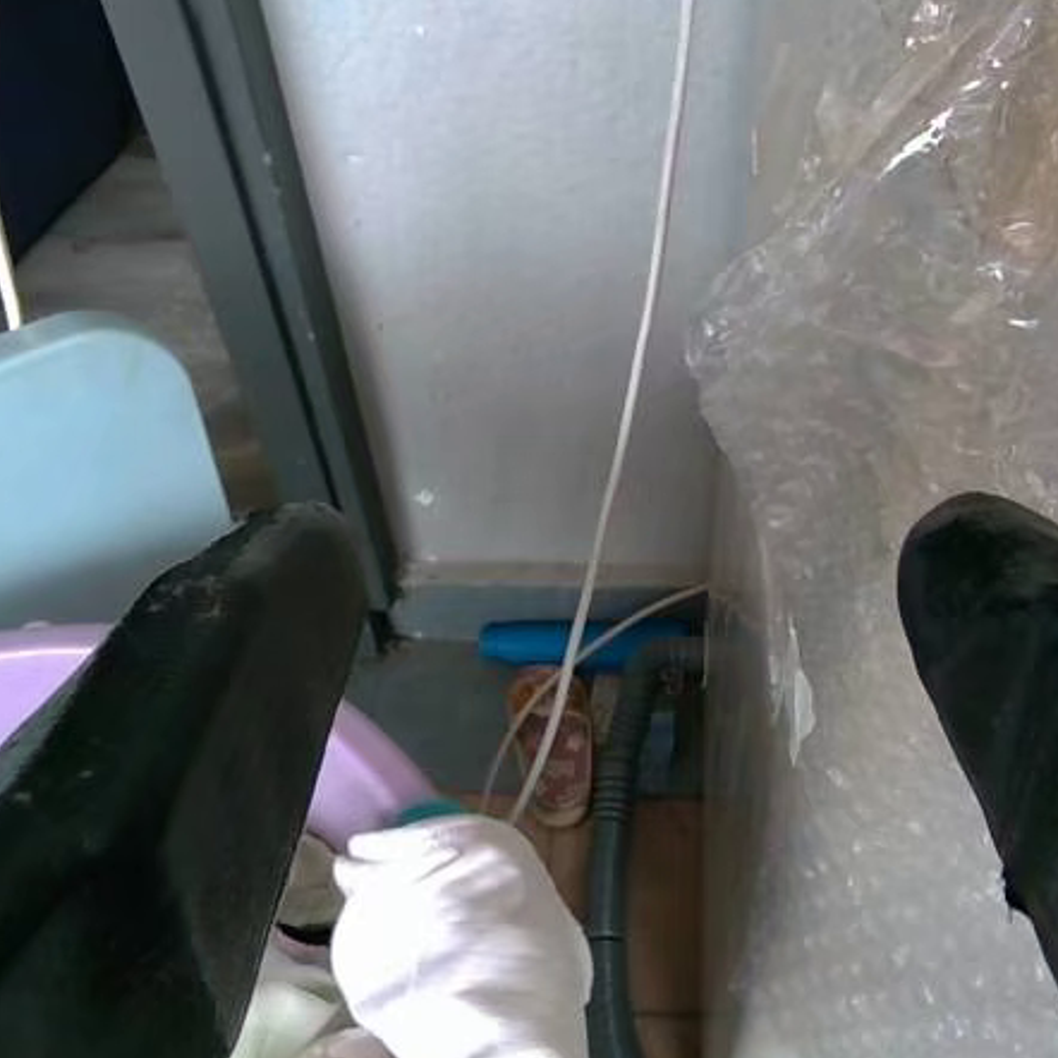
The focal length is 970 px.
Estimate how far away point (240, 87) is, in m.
0.65
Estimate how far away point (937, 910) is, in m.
0.24
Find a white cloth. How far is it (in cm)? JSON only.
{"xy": [460, 958], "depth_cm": 25.0}
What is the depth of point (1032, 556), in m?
0.08
